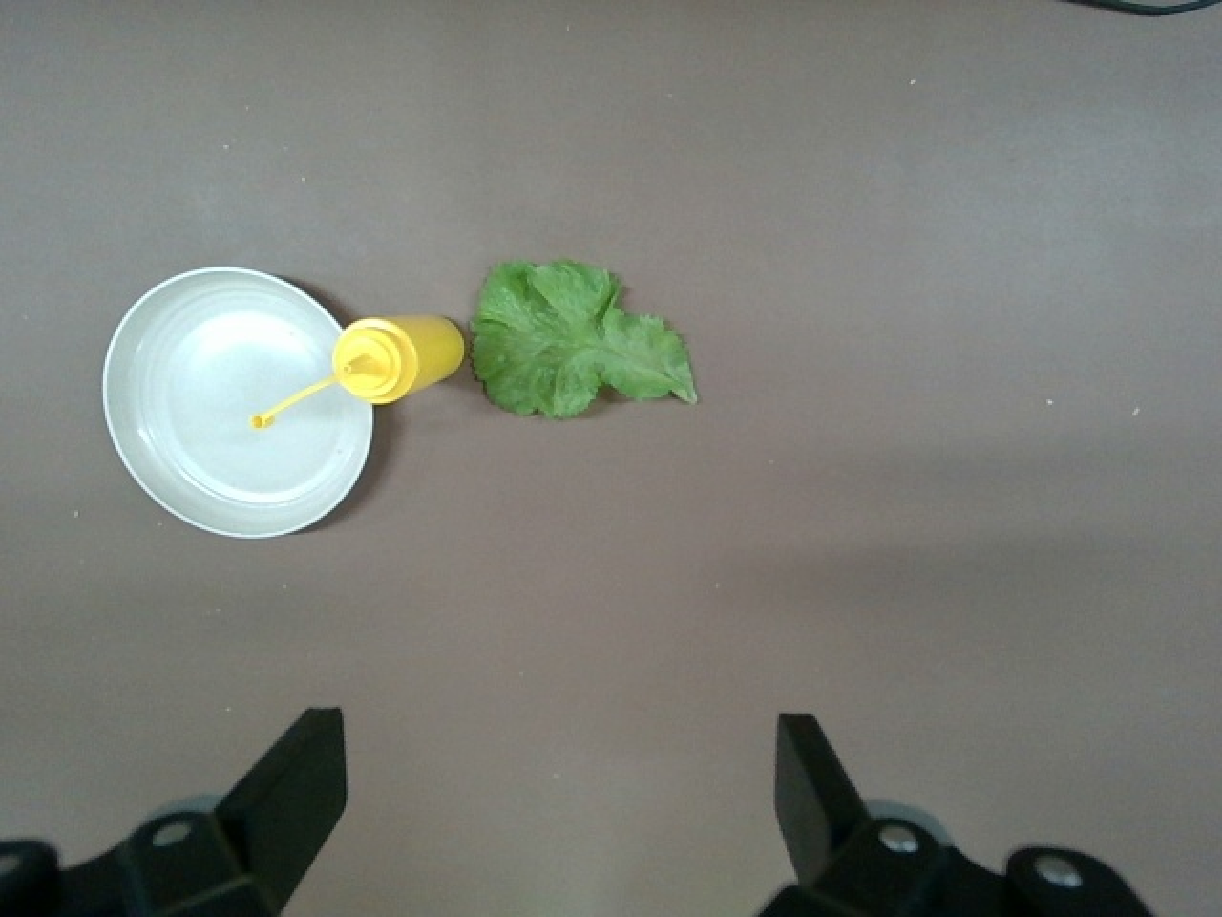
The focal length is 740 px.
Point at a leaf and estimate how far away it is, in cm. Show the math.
Location: (554, 339)
Edge pixels: (474, 340), (682, 340)
Span in the image = 682 - 474 = 208 px
Actual span ~ 15.1 cm
Depth = focal length * actual span / span in the image = 740 * 15.1 / 208 = 53.7 cm
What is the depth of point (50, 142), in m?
0.52
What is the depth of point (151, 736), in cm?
61.7
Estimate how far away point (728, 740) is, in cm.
60.6
